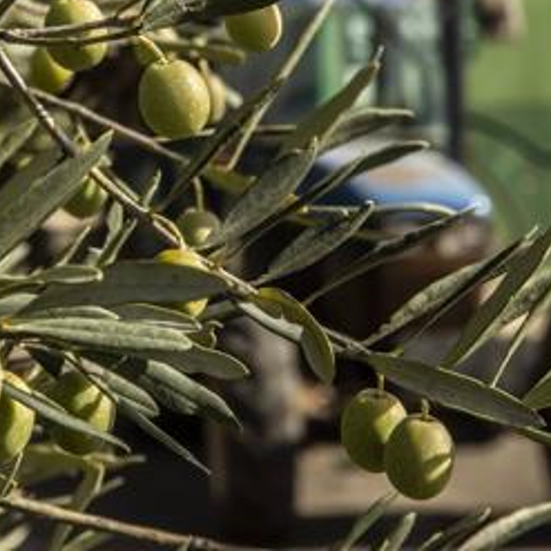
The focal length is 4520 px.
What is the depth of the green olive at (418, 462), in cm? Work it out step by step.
Opposite edges: (418, 413), (418, 501)
Real size ≈ 2.3 cm
Apparent size = 501 - 413 = 88 px
Depth = focal length × real size / apparent size = 4520 × 2.3 / 88 = 118.1 cm
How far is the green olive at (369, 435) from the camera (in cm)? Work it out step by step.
Opposite edges: (383, 389), (354, 464)
Real size ≈ 2.2 cm
Apparent size = √((383 - 354)² + (464 - 389)²) = 80 px
Depth = focal length × real size / apparent size = 4520 × 2.2 / 80 = 124.3 cm
